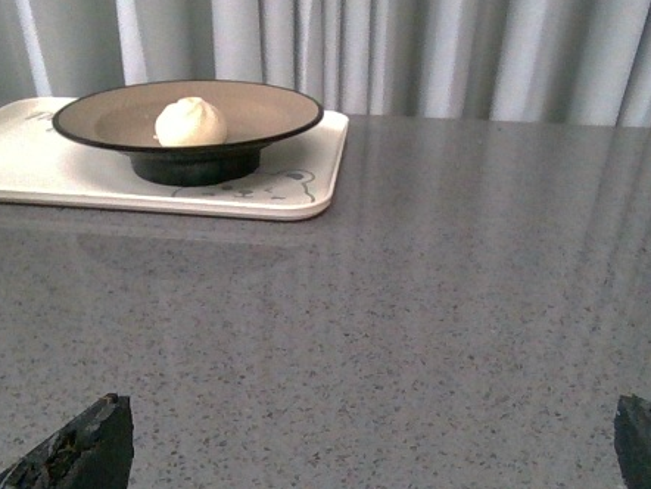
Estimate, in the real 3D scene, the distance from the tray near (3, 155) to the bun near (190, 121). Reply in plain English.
That's roughly 21.3 cm.

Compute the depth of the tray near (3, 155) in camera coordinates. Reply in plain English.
Roughly 55.0 cm.

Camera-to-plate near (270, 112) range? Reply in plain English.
The camera is 56.5 cm from the plate near (270, 112).

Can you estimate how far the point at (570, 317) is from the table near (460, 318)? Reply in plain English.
I'd say 6.4 cm.

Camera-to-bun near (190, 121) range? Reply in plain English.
Approximately 47.1 cm.

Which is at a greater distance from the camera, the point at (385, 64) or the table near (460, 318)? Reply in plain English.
The point at (385, 64) is more distant.

